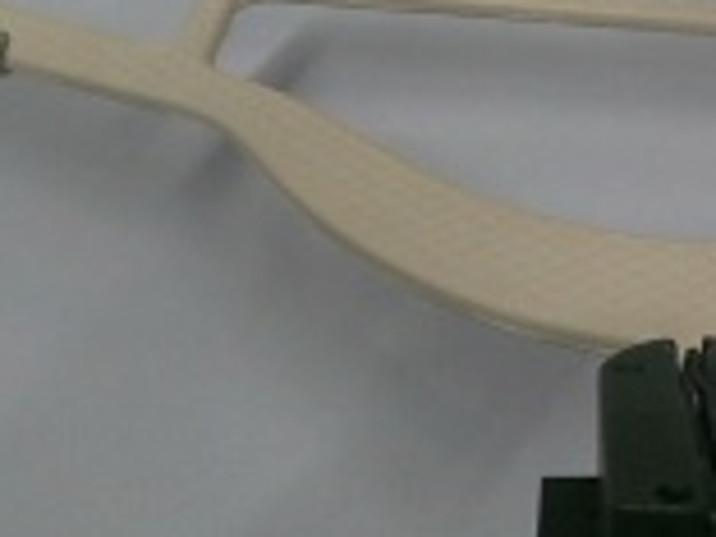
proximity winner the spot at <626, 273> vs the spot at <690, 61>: The spot at <626, 273>
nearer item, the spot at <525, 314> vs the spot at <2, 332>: The spot at <525, 314>
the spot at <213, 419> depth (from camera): 159 millimetres
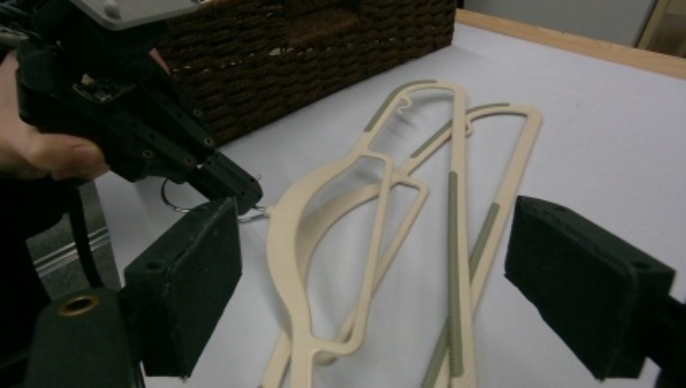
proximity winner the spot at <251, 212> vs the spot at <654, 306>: The spot at <654, 306>
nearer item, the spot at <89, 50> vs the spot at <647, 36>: The spot at <89, 50>
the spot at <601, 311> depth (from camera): 71 millimetres
